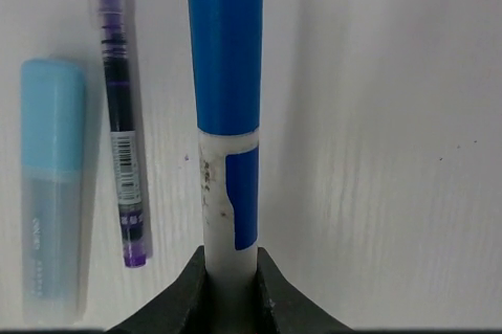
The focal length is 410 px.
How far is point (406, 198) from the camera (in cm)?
16.5
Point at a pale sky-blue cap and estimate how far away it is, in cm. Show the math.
Pixel: (51, 83)
Endpoints: (52, 60), (52, 170)
Span in pixels = 170 - 60 = 110 px
Actual span ~ 4.1 cm
Depth = focal length * actual span / span in pixels = 410 * 4.1 / 110 = 15.3 cm
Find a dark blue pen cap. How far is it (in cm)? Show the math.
Pixel: (225, 7)
Endpoints: (193, 57), (260, 57)
Span in pixels = 260 - 193 = 67 px
Actual span ~ 1.4 cm
Depth = focal length * actual span / span in pixels = 410 * 1.4 / 67 = 8.6 cm
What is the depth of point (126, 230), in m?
0.172
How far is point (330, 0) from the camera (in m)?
0.150
